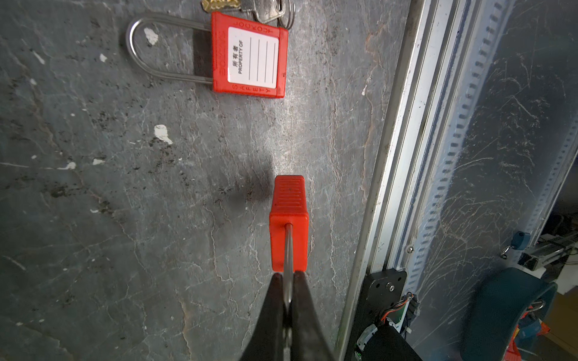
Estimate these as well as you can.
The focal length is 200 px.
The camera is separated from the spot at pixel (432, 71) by 8 inches.
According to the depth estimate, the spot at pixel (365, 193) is 9 inches from the camera.
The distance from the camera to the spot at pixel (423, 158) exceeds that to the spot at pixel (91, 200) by 4 inches.
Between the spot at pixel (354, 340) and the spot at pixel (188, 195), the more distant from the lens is the spot at pixel (354, 340).
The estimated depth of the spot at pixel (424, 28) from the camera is 8 inches.
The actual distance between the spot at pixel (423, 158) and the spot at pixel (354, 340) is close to 10 inches.
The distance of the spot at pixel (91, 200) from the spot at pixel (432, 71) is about 12 inches.
